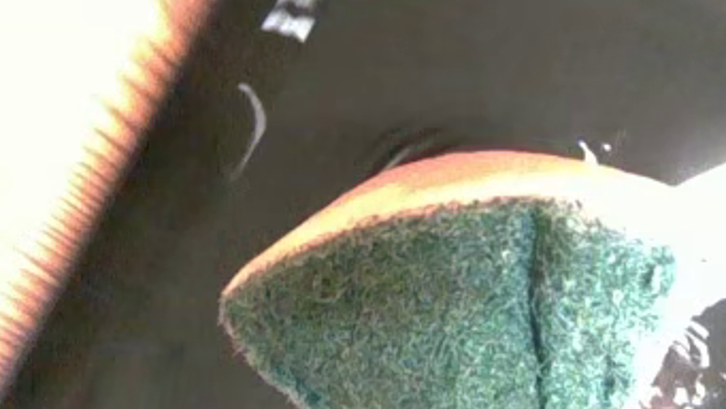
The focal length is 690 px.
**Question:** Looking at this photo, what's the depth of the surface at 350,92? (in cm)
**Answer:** Looks like 18.1 cm.

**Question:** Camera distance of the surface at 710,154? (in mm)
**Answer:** 165 mm, roughly.

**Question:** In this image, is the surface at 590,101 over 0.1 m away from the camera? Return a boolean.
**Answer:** true

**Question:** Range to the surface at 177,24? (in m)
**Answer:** 0.188 m or so.

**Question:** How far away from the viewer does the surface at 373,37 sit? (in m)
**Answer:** Somewhere near 0.179 m.

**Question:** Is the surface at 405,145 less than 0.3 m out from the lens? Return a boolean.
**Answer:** true

